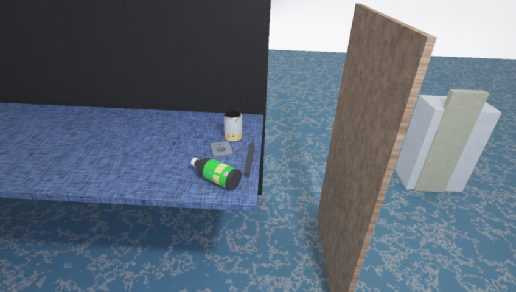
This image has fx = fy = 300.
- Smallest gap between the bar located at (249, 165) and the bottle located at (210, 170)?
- About 0.036 meters
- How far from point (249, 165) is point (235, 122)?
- About 0.214 meters
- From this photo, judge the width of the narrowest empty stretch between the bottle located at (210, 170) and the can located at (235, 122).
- About 0.207 meters
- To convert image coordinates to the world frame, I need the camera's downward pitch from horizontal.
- About 31 degrees
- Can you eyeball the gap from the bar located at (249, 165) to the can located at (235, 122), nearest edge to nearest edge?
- About 0.065 meters
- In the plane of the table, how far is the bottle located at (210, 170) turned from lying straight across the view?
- About 34 degrees
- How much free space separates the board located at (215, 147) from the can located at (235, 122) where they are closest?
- About 0.014 meters
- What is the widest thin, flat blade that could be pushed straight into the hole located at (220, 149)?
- About 0.037 meters
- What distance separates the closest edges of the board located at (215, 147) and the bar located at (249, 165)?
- About 0.063 meters
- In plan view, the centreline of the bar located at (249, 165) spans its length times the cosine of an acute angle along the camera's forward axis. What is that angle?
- About 4 degrees
